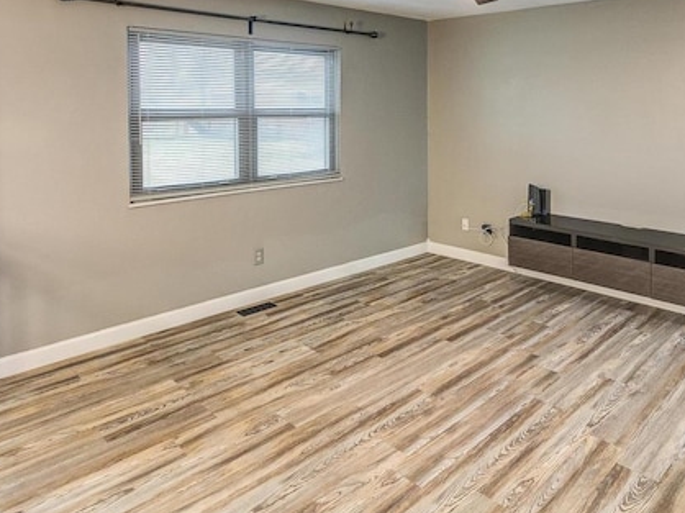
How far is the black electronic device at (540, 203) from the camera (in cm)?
527.7
